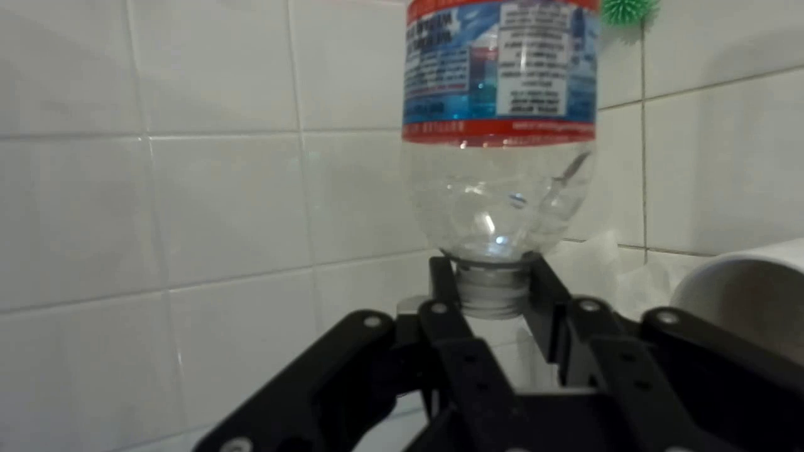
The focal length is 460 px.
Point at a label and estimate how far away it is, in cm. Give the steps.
Position in the image: (500, 60)
Edge pixels: (405, 73), (595, 73)
Size in the image = 595 - 405 = 190 px
Actual size ≈ 5.9 cm
Depth = focal length × actual size / size in the image = 460 × 5.9 / 190 = 14.3 cm
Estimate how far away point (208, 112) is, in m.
0.337
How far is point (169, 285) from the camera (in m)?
0.332
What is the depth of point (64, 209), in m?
0.304
